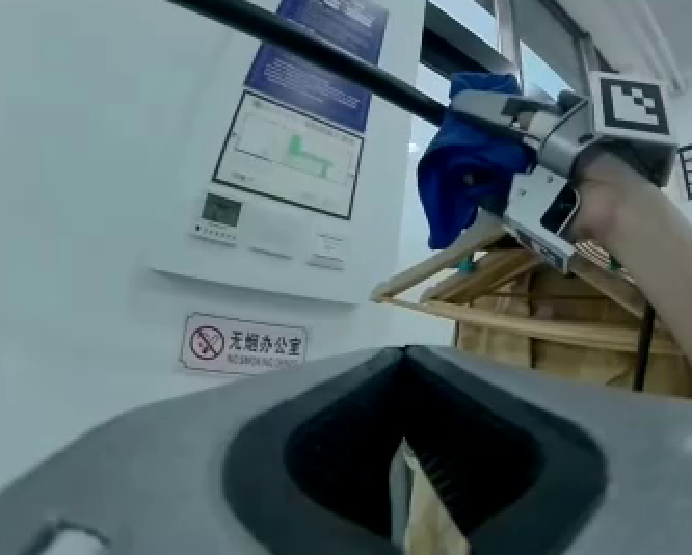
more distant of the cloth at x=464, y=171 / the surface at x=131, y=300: the surface at x=131, y=300
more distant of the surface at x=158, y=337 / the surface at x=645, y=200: the surface at x=158, y=337
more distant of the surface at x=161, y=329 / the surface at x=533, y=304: the surface at x=161, y=329
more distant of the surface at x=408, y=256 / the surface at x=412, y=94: the surface at x=408, y=256
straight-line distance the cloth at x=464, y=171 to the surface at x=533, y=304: 32.3 cm
